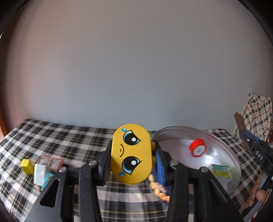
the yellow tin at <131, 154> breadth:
38 millimetres
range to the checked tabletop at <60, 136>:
287 millimetres
